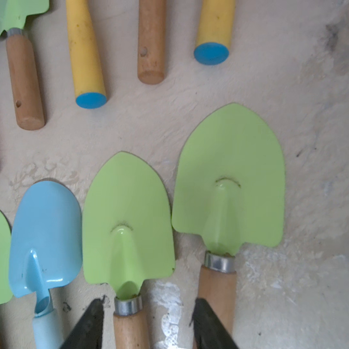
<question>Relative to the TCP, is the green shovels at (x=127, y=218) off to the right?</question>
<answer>no</answer>
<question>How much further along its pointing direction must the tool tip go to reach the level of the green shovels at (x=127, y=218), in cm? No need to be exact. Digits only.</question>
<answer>8</answer>
